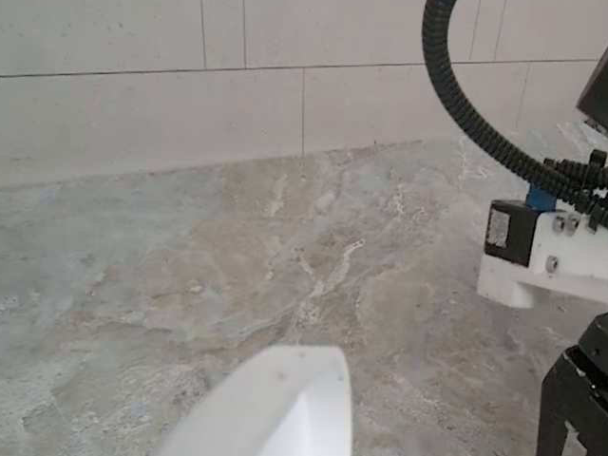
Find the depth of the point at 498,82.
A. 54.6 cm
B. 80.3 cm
B.
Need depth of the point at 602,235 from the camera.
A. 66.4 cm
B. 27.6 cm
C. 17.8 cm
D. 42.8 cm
B.
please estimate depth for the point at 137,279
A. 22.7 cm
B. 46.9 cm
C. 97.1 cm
B.
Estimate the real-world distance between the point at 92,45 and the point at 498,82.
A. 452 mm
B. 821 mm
A.
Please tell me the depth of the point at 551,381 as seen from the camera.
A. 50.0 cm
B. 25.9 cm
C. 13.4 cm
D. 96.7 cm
B.
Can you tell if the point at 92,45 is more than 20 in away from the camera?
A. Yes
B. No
A.
